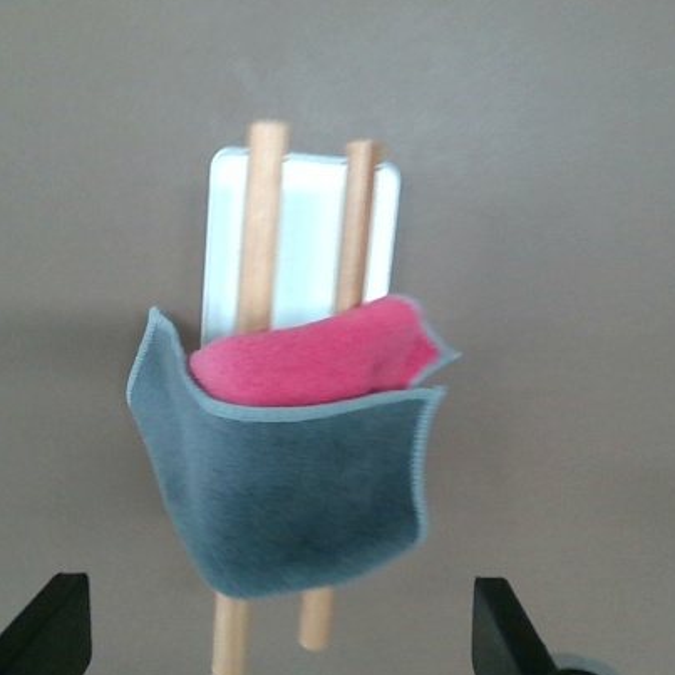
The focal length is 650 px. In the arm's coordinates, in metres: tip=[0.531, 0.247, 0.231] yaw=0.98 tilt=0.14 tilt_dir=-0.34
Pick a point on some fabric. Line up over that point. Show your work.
Fabric: pixel (288, 499)
Spot straight below the gripper: (291, 443)
Gap right in the image ≈ -0.002 m
Gap up in the image ≈ -0.026 m
Image right, in the arm's axes = (cos(yaw), sin(yaw)) = (cos(0.98), sin(0.98)) = (0.557, 0.830)
Image up, in the arm's axes = (-sin(yaw), cos(yaw)) = (-0.830, 0.557)
Move = gap right × image right + gap up × image up = -0.002 × (0.557, 0.830) + (-0.026) × (-0.830, 0.557) = (0.020, -0.016) m
New position = tip + move = (0.531, 0.247) + (0.020, -0.016) = (0.551, 0.231) m
Distance to move = √(0.020² + (-0.016)²) = 0.026 m
Lined up to begin with (within 0.02 m)? 0.026 ≥ 0.02, so no
